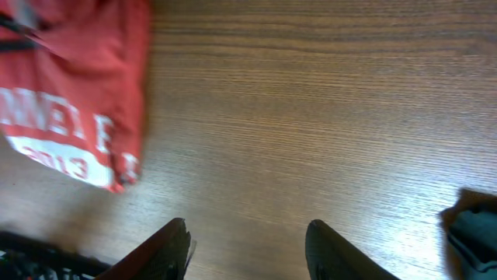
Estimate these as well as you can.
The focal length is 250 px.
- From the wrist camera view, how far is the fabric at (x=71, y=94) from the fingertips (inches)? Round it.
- 11 in
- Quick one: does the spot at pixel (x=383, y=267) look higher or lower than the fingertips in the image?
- lower
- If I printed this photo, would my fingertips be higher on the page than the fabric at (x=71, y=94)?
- no
